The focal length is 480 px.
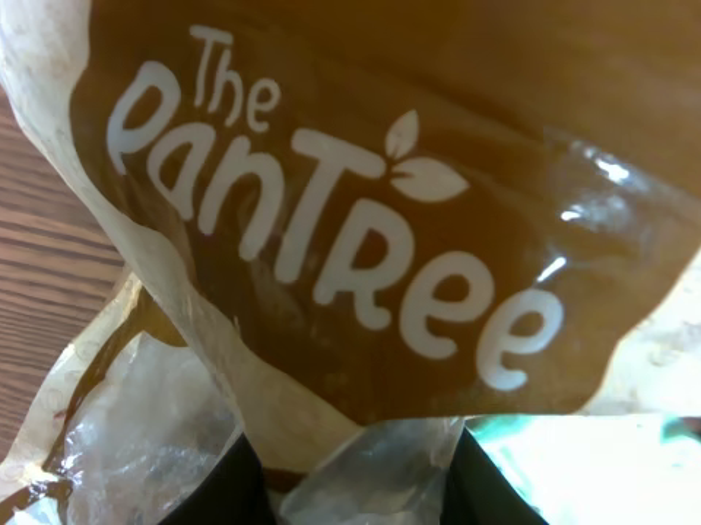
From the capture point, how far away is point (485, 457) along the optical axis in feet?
0.235

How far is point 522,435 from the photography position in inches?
5.89

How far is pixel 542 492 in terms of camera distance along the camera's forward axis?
15.0 cm

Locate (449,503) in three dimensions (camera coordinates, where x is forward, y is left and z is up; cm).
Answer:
(7.6, -1.6, -3.9)

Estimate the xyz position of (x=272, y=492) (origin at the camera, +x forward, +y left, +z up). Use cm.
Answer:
(7.6, 1.3, -3.7)

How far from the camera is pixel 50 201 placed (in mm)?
178

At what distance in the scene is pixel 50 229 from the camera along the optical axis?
18.1cm

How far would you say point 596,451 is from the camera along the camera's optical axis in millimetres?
154

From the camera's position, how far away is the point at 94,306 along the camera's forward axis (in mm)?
188

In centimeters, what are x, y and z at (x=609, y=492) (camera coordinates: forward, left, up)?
(15.5, -8.6, -7.7)

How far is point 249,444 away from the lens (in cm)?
7.4

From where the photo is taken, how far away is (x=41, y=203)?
0.178 meters

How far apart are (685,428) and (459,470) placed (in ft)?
0.472
